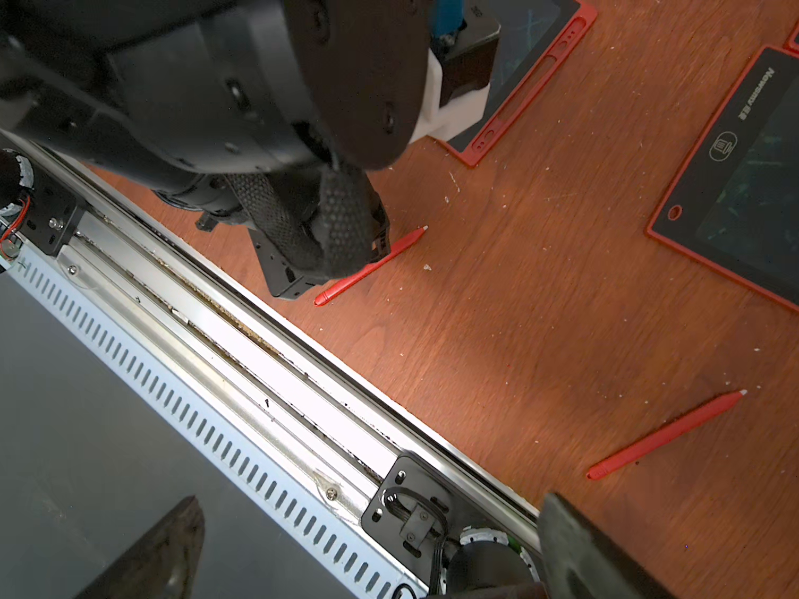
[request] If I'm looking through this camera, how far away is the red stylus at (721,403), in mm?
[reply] 248 mm
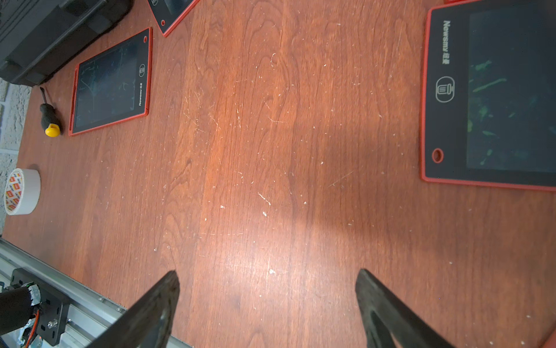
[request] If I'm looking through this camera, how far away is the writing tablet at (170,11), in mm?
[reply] 297 mm
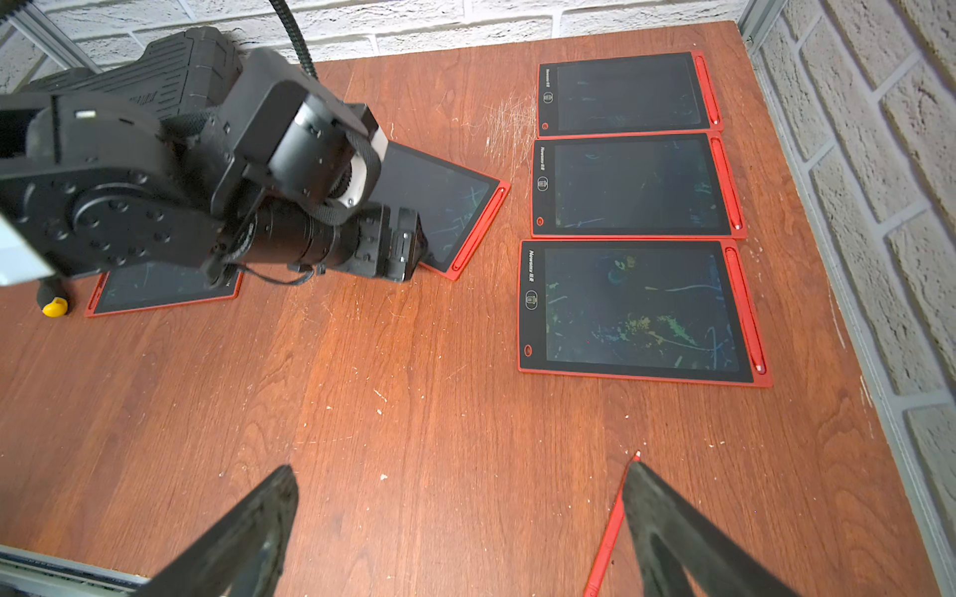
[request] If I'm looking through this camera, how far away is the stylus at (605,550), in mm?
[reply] 269 mm
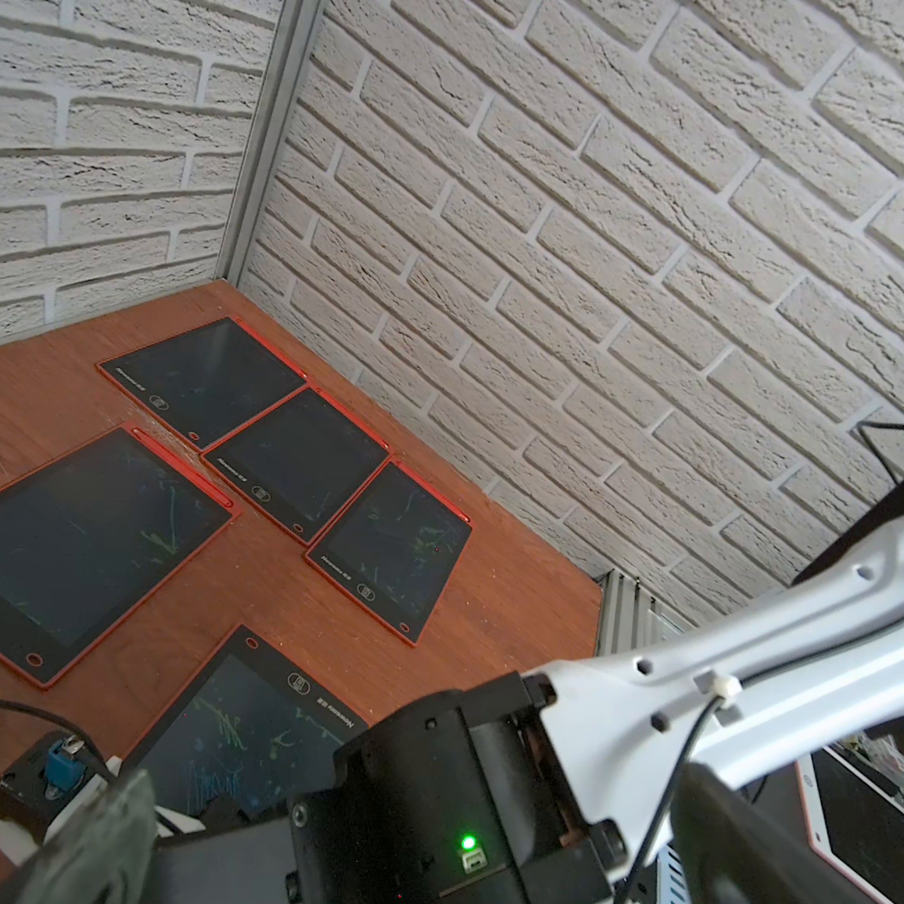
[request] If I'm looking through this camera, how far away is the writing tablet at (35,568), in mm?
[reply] 401 mm
